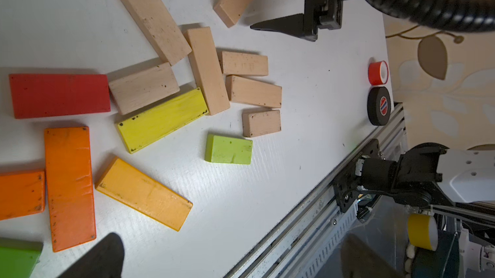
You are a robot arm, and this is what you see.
How far does the camera sit from the yellow plank @ (129, 186) in centimetres? Tell me briefly.

19.5 centimeters or so.

Along the approach direction, how far must the gripper still advance to reach the long orange block @ (68, 150) in centimetres? Tell me briefly.

The long orange block @ (68, 150): 7.9 centimeters.

How far must the end effector move forward until its tips are level with the red block @ (46, 94) in centimetres? Tell me briefly.

9.0 centimeters from the fingertips.

Left or right of the gripper: the long orange block @ (68, 150)? Tell me briefly.

Left, I think.

For alignment with the yellow plank @ (129, 186), what lateral step should the arm take in centimetres? Tell me briefly.

That's 9.1 centimeters left.

how do i move the hand so it points straight at the red block @ (46, 94), left/right and up/down
Give it in centimetres. Tell me briefly.

The move is 13.7 centimeters left and 3.1 centimeters up.

